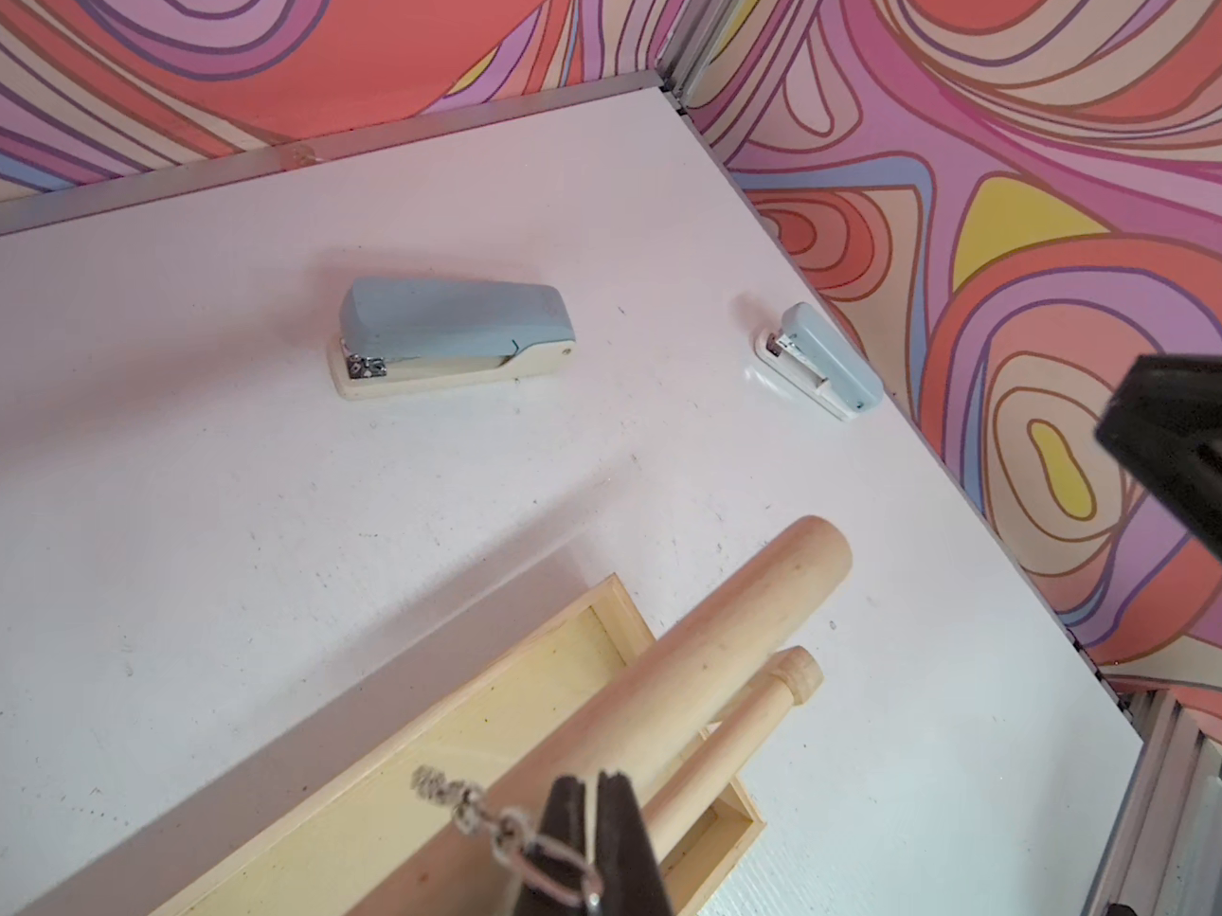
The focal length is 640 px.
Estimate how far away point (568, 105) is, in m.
0.57
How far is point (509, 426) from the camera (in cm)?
41.5
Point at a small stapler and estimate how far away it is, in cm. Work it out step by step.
Pixel: (425, 331)
Edge pixels: (335, 341), (565, 313)
Apparent size = √((565 - 335)² + (341 - 313)²) = 232 px
Actual size ≈ 14.0 cm
Distance from the camera = focal length · actual size / apparent size = 640 · 14.0 / 232 = 38.6 cm
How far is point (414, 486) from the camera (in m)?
0.38
